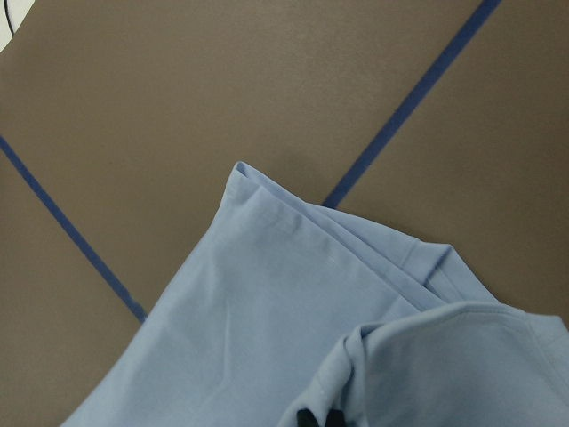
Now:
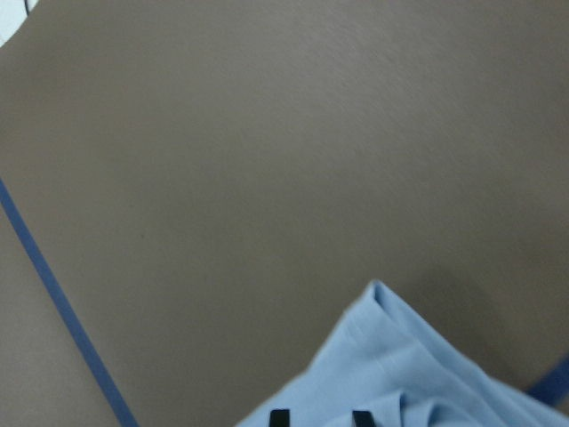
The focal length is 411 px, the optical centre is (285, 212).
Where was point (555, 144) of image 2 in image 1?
[338, 63]
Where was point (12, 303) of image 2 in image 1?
[22, 224]
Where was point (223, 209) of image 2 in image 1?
[159, 133]
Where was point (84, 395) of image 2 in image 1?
[78, 271]
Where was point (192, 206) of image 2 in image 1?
[139, 135]
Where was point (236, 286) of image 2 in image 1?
[170, 179]
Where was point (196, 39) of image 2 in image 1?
[134, 27]
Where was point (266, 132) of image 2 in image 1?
[182, 81]
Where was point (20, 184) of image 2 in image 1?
[20, 143]
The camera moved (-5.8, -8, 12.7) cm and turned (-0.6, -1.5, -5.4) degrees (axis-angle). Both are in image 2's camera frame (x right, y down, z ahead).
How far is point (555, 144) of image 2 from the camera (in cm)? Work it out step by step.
Same point in image 1: (338, 63)
Lens distortion: small
Without the rotation = (338, 63) rotated by (0.6, 1.5, 5.4) degrees = (363, 64)
Shift in x = 363 - 555 = -192 px
Pixels from centre = 363 - 285 = 78 px
Depth = (focal length × move right - pixels from centre × move ahead) / shift = (411 × (-5.8) - 78 × 12.7) / (-192) = (-2383.8 - 990.6) / (-192) = -3374.4 / (-192) = 17.6 cm
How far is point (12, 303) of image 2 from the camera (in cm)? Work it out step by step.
Same point in image 1: (22, 224)
Lens distortion: small
Without the rotation = (22, 224) rotated by (0.6, 1.5, 5.4) degrees = (37, 196)
Shift in y = 196 - 303 = -107 px
Pixels from centre = 196 - 212 = -16 px
Depth = (focal length × move down - pixels from centre × move ahead) / shift = (411 × (-8) - (-16) × 12.7) / (-107) = (-3288 - (-203.2)) / (-107) = -3084.8 / (-107) = 28.8 cm
